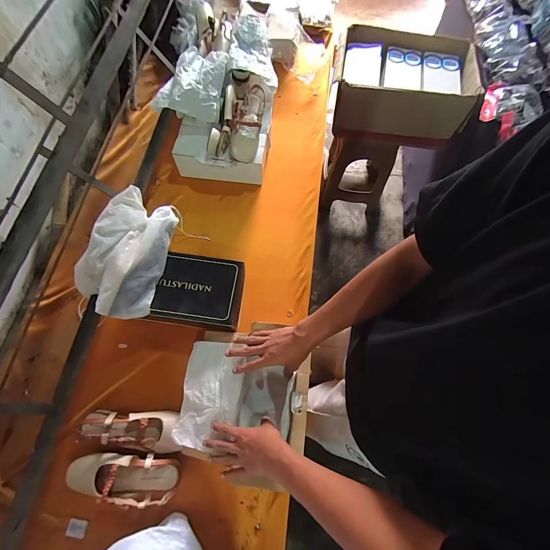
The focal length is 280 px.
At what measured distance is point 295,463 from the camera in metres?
0.422

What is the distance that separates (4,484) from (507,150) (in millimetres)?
1049

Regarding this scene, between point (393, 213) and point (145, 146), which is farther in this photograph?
point (393, 213)

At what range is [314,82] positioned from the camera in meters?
1.060

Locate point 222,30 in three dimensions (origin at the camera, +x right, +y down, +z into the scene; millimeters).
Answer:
(-179, -830, 934)

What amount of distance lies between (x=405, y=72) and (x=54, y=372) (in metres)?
1.611

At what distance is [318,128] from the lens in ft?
3.151

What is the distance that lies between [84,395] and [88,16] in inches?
46.47

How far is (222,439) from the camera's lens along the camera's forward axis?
21.87 inches

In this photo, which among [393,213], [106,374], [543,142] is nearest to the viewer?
[543,142]

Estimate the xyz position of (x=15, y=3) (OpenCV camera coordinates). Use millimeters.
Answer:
(-649, -677, 688)

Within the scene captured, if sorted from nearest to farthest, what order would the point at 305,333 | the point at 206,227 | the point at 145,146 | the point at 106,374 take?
the point at 305,333 → the point at 106,374 → the point at 206,227 → the point at 145,146

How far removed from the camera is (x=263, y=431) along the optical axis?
501 mm

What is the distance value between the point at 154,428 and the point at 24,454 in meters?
0.318

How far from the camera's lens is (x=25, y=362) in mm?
672

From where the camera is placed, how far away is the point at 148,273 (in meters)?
0.630

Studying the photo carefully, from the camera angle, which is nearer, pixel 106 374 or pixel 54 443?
pixel 54 443

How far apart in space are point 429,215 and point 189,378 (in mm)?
576

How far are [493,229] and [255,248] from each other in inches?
24.98

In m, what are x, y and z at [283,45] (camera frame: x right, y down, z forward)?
(0.034, -0.866, 1.039)

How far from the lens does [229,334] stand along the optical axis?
0.659 metres

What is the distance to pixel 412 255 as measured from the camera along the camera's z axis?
15.37 inches

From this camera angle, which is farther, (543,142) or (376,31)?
(376,31)
